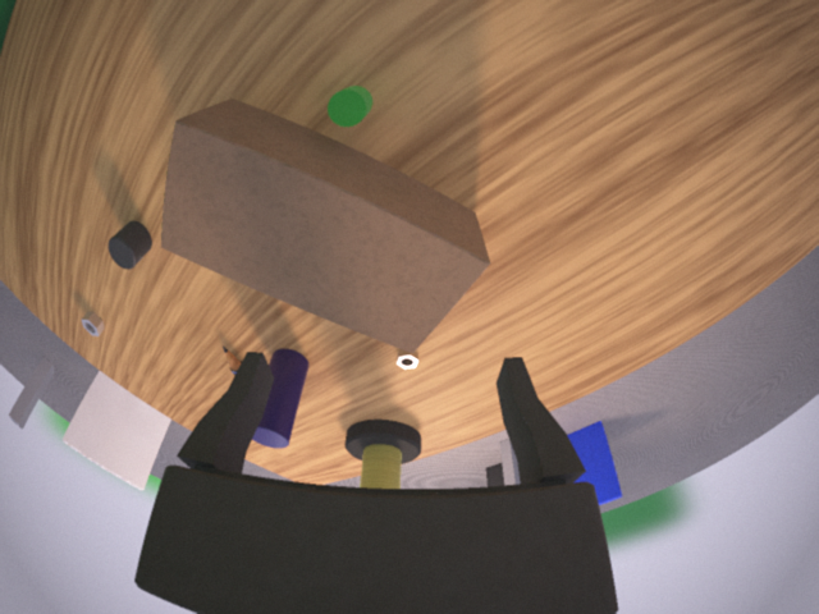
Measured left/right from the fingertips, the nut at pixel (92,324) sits 13.3in left.
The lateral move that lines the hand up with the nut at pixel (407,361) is 0.4in right.
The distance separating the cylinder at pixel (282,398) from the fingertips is 5.9in.
